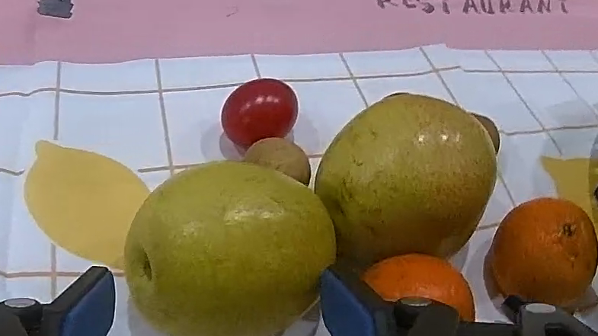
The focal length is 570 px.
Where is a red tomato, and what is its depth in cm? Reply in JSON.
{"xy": [262, 110], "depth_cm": 23.1}
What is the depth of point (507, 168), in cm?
24.2
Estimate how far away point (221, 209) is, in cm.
15.8
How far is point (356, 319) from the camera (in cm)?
11.4
